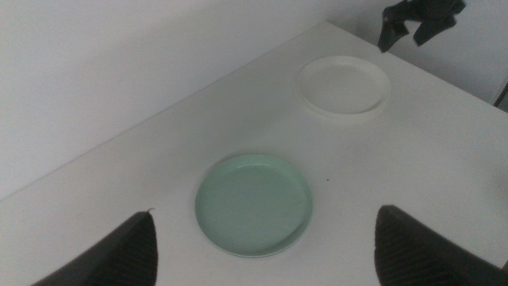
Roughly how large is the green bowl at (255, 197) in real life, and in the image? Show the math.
Physical span ~ 18.6 cm
Edge pixels: (195, 206), (312, 206)
Apparent span = 312 - 195 = 117 px
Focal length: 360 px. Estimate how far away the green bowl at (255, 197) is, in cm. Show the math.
Depth = focal length * physical span / apparent span = 360 * 18.6 / 117 = 57.2 cm
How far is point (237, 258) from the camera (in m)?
0.527
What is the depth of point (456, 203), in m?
0.560
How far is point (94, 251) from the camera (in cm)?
9.0
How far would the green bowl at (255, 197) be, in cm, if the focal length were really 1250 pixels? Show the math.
Depth = focal length * physical span / apparent span = 1250 * 18.6 / 117 = 198.7 cm
